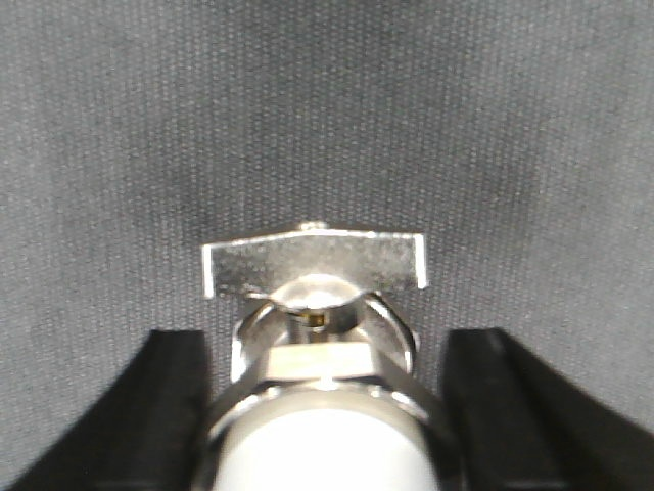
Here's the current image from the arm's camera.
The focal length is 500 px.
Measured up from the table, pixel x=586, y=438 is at 85 millimetres.
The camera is 149 millimetres above the table.
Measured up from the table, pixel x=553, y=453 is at 83 millimetres.
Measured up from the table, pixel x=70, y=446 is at 88 millimetres.
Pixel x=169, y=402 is 77 millimetres above the table.
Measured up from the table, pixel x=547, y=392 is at 74 millimetres.
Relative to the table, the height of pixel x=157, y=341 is 60 millimetres.
